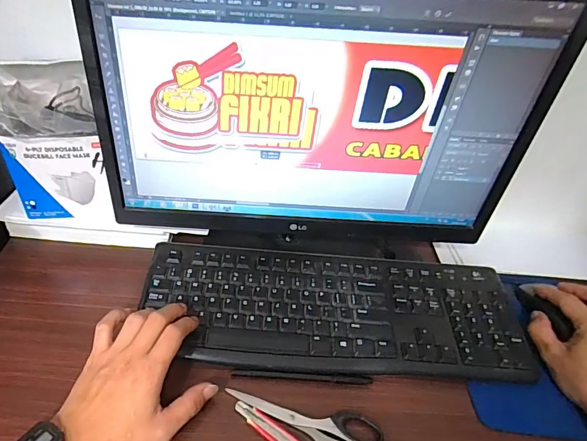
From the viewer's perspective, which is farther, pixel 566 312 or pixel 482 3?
pixel 566 312

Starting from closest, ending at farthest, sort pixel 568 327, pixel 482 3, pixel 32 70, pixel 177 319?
pixel 482 3 < pixel 177 319 < pixel 32 70 < pixel 568 327

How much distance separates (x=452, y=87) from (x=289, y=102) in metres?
0.150

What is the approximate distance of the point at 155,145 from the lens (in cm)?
39.9

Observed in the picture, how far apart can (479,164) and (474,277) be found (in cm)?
15.9

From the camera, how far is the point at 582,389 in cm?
43.0

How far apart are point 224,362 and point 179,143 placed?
23.8 centimetres

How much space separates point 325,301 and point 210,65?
0.938 feet

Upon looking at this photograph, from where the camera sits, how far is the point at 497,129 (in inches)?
16.38

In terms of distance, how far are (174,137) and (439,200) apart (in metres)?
0.301

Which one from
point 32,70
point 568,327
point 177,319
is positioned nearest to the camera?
point 177,319

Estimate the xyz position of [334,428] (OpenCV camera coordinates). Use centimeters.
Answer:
(3.7, 20.1, 38.0)

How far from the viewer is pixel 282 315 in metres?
0.447

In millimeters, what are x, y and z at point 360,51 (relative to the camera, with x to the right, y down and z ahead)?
(56, -149, 360)

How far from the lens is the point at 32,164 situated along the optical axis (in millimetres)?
426

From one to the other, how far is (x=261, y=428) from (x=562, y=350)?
1.088 ft

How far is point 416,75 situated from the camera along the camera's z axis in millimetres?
378

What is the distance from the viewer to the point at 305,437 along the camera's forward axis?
1.210ft

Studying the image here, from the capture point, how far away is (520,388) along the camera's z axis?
439 millimetres

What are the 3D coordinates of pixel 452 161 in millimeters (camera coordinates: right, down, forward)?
(162, -61, 436)

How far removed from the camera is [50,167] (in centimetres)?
43.3

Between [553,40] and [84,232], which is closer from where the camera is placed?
[553,40]

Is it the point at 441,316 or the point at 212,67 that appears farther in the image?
the point at 441,316
